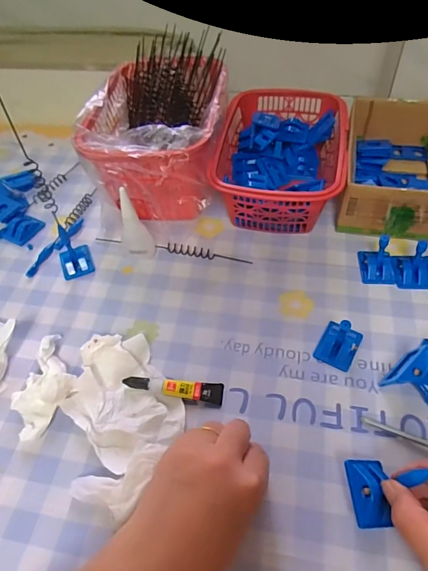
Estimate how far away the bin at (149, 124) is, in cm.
51.6
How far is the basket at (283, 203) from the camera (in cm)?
50.4
